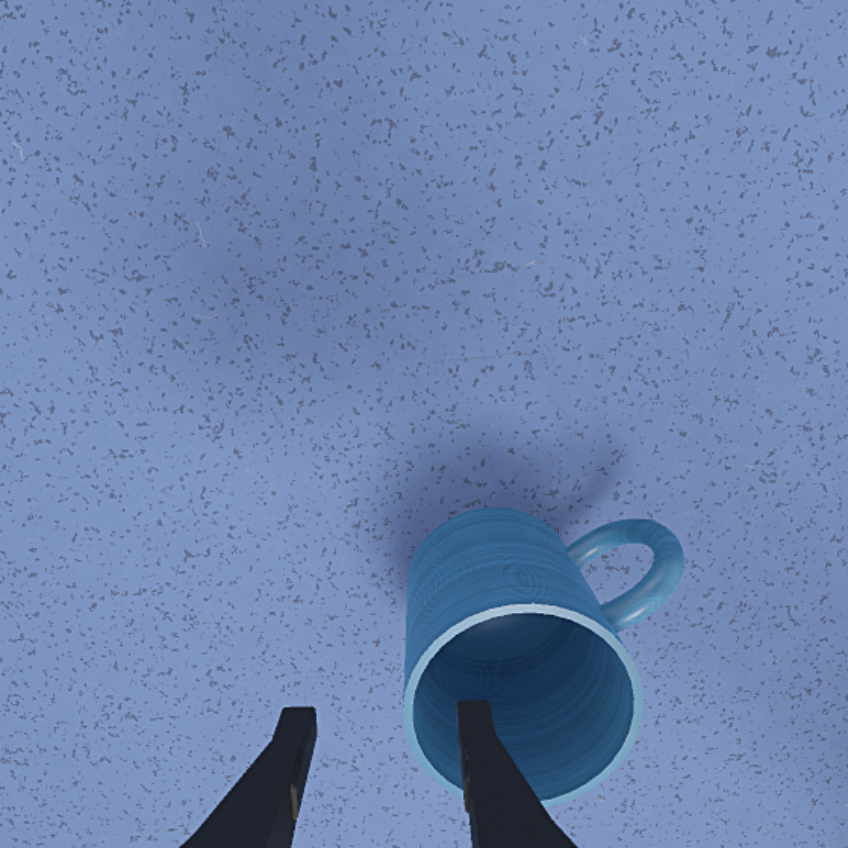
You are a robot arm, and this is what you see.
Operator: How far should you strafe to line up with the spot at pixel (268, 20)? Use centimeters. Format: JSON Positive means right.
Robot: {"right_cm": -5}
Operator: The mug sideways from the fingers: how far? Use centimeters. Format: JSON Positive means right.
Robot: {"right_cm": 6}
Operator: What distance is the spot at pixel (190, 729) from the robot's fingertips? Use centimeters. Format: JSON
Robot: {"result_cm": 20}
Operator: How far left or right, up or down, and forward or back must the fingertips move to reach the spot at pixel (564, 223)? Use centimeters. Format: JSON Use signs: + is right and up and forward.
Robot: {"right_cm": 7, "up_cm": 13, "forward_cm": 12}
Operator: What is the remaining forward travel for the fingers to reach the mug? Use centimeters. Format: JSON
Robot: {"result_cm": 12}
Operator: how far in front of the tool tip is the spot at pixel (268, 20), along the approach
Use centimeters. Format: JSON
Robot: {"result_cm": 12}
